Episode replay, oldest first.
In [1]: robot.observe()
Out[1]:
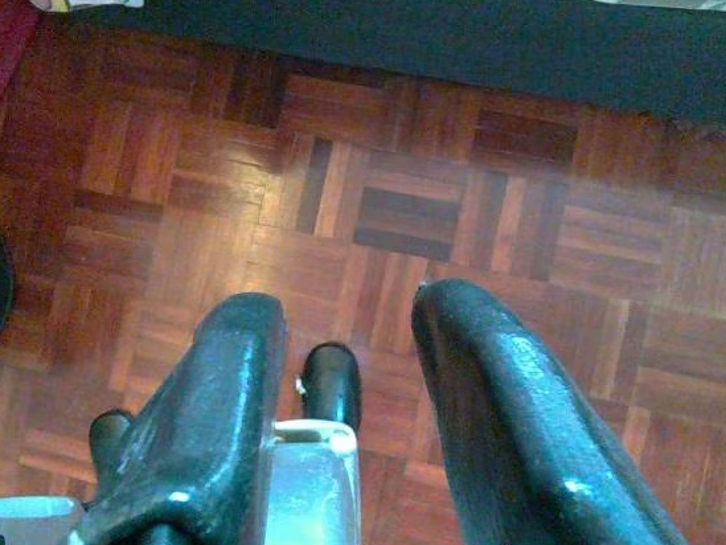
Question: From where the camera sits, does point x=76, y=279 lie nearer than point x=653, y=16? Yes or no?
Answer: No.

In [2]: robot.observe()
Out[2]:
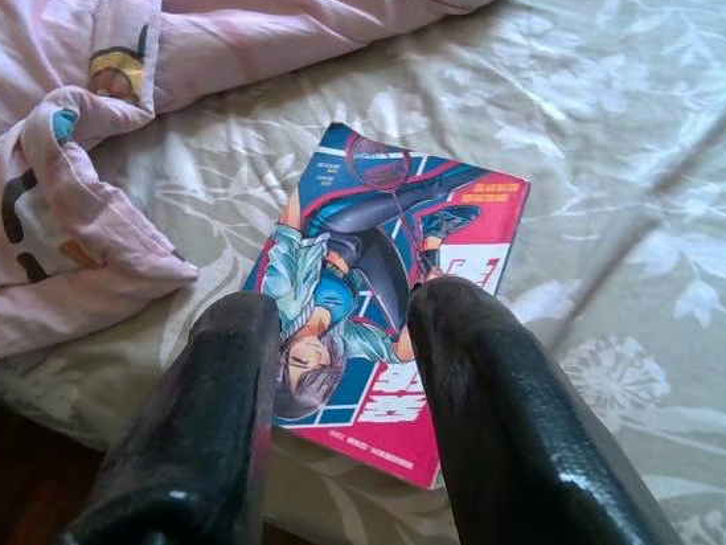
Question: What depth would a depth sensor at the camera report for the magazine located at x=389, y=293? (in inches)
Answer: 12.6in.

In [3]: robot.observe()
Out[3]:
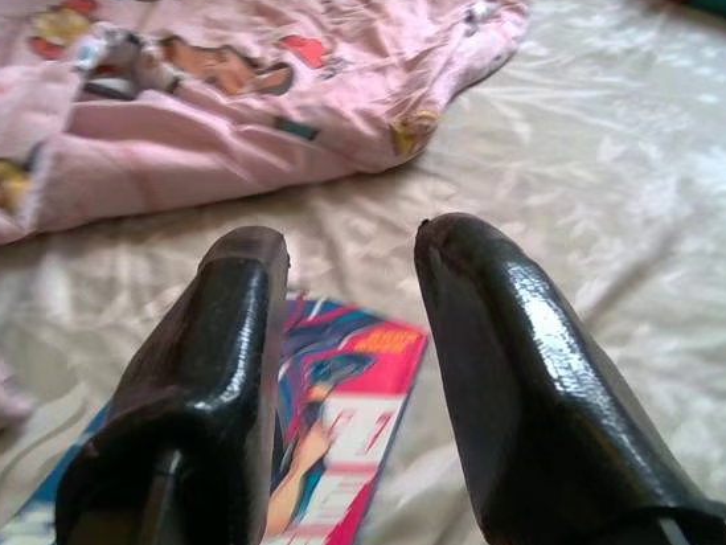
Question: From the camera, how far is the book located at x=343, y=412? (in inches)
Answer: 11.2in.

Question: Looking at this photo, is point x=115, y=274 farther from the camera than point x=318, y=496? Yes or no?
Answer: Yes.

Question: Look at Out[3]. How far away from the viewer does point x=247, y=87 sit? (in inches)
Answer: 19.8in.

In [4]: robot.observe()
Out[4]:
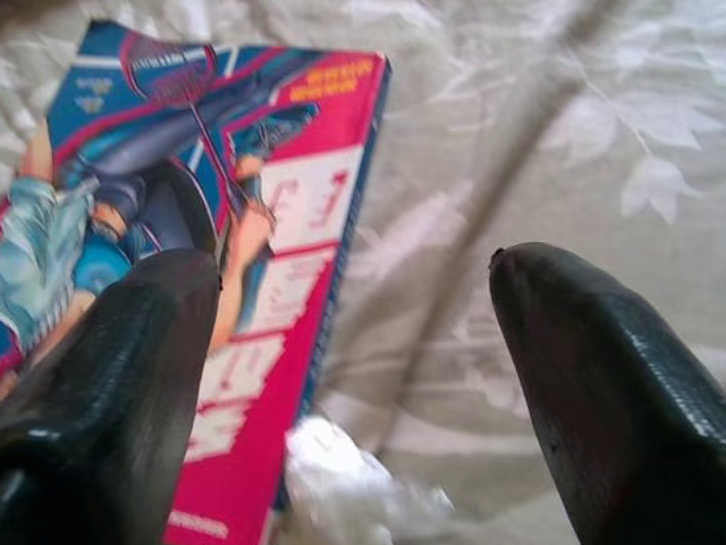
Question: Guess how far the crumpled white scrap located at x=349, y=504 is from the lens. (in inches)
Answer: 6.4in.

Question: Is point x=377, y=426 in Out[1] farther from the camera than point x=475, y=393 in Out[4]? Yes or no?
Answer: Yes.

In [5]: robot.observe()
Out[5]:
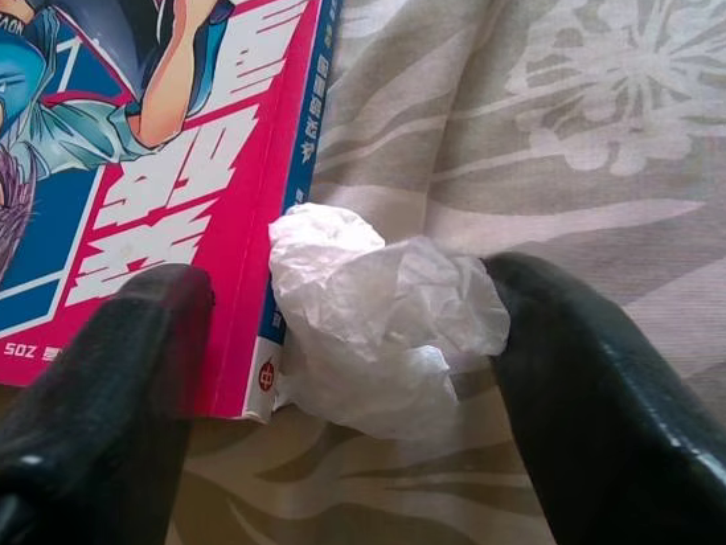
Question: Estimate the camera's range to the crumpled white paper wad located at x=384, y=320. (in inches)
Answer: 3.4in.

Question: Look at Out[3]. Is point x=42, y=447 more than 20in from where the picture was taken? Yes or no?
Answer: No.

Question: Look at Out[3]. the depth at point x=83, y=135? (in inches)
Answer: 14.8in.

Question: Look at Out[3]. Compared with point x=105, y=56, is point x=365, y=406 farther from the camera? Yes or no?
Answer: No.

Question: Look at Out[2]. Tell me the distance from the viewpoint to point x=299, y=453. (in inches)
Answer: 11.9in.

